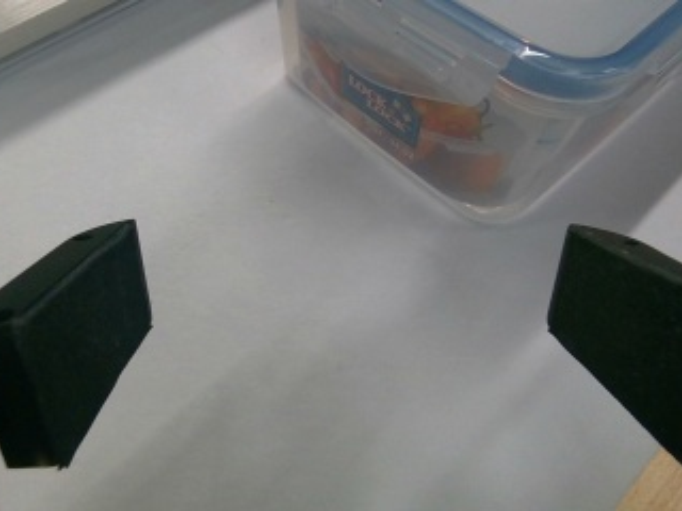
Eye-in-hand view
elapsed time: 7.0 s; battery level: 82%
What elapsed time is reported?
The reported elapsed time is 7.0 s.
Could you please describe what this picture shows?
A clear plastic container with a blue-trimmed lid rests on a pale surface, with two dark gripper fingers visible at the left and right edges.
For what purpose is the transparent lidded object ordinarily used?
Storing food
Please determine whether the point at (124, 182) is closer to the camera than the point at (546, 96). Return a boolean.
False
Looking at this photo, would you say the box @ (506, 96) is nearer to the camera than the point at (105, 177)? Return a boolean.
True
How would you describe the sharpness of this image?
Slightly soft and grainy
